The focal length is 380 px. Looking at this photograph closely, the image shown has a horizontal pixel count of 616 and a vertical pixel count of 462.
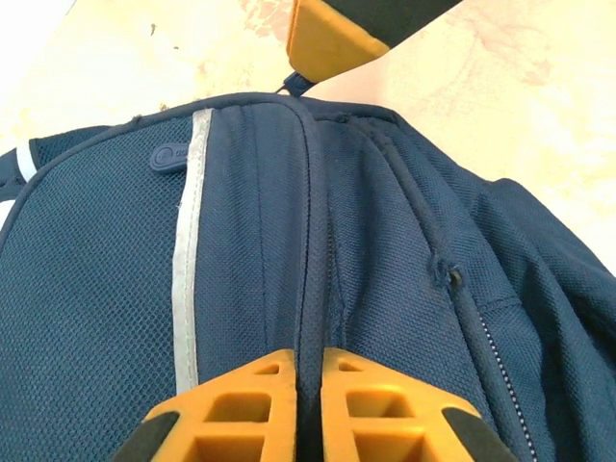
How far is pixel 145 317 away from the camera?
12.5cm

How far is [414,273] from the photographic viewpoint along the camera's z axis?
0.386ft

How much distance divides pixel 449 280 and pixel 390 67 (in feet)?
0.70

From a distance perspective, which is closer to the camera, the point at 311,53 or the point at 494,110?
the point at 311,53

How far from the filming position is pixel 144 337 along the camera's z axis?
12.2 centimetres

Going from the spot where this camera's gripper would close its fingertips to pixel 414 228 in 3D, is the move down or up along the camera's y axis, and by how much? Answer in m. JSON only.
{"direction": "up", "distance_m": 0.035}

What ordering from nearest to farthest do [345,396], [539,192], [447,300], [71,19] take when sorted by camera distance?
1. [345,396]
2. [447,300]
3. [539,192]
4. [71,19]

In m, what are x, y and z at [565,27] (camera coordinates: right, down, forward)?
(0.166, -0.129, 0.237)

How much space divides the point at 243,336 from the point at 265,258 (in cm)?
2.5

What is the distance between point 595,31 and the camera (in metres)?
0.23

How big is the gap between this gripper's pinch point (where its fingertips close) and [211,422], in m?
0.04

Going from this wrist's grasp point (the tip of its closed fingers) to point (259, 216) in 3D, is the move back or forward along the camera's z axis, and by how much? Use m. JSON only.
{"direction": "forward", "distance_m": 0.036}

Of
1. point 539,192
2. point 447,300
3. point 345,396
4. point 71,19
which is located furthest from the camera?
point 71,19

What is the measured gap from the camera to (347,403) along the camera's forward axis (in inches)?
2.78

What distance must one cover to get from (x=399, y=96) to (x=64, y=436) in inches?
10.18

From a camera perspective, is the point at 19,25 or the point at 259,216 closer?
the point at 259,216

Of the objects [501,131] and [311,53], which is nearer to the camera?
[311,53]

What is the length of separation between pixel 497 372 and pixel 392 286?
39mm

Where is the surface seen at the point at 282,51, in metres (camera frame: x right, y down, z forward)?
(-0.020, -0.161, 0.338)

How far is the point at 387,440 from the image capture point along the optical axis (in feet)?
0.19

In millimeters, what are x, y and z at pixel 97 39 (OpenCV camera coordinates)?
(-261, -241, 471)

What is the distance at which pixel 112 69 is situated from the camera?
42.2 centimetres

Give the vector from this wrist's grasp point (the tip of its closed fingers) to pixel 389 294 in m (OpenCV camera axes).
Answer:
(0.024, -0.015, 0.022)

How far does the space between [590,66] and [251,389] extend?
10.31 inches

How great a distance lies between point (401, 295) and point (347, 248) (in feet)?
0.08

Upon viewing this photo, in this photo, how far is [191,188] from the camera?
13.7 cm

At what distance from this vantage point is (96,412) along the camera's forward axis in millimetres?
115
